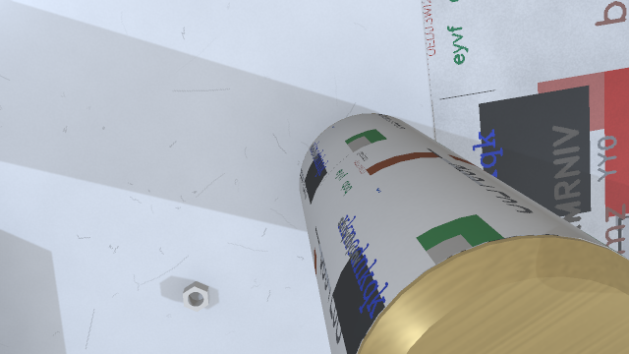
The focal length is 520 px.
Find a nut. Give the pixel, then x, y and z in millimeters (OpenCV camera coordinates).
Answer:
(196, 303), at (-47, 50, 209)

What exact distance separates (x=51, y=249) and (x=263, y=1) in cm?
12.3

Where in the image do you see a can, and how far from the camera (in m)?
(448, 254), 0.073 m

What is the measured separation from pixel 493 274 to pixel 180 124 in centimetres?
14.7

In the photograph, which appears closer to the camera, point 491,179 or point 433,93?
point 491,179

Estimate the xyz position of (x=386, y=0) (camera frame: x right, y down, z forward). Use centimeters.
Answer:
(2.6, -6.3, 18.8)

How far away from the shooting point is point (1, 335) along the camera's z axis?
0.683ft

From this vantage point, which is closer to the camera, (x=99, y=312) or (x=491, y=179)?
(x=491, y=179)

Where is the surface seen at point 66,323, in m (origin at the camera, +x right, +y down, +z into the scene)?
(-0.099, 0.058, 0.209)

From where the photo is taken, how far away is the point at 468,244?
0.074 metres

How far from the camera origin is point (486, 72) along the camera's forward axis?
197mm

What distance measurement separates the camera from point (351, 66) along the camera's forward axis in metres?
0.193

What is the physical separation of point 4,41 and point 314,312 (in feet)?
0.503

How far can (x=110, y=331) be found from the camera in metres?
0.212

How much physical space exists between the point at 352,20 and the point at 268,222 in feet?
0.271

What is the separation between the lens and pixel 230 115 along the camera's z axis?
19.3 cm

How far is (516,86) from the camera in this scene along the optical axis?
199 millimetres

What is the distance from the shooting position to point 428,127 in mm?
201

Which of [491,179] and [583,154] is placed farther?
[583,154]
